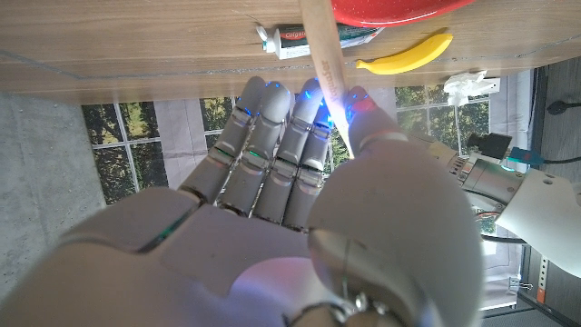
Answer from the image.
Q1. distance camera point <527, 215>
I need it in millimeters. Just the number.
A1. 223

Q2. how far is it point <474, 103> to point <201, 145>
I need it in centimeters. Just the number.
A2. 103.3

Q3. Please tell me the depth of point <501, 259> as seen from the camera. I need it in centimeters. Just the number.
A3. 82.6

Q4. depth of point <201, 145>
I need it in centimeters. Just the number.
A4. 71.5

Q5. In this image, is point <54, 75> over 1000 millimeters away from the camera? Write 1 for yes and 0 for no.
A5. 0

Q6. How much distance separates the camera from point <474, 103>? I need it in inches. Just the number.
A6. 30.9

